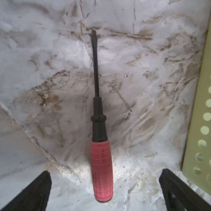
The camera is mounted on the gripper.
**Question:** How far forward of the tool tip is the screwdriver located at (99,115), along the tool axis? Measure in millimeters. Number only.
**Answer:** 40

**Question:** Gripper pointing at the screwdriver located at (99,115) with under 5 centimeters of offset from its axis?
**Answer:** Yes

